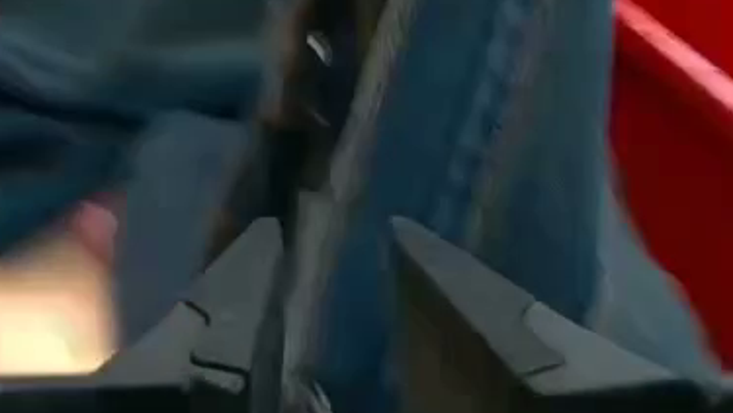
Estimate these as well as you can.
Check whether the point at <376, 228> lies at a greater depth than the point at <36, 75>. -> Nope
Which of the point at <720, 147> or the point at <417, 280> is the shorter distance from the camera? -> The point at <417, 280>
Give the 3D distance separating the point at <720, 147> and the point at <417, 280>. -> Approx. 33.2 cm
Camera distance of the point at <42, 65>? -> Approx. 35.5 cm
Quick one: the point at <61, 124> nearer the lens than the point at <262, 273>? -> Nope
